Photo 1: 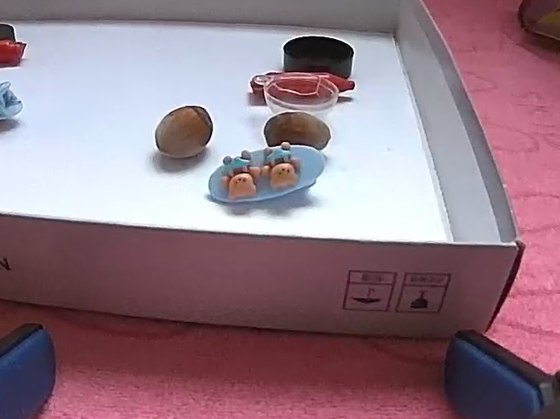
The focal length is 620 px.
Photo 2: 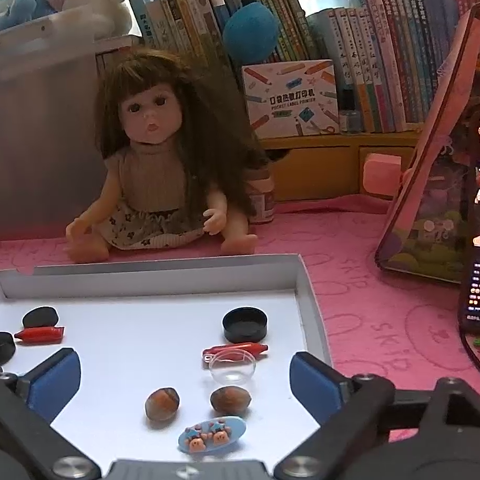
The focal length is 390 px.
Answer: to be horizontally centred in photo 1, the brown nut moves right.
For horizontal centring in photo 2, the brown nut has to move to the right.
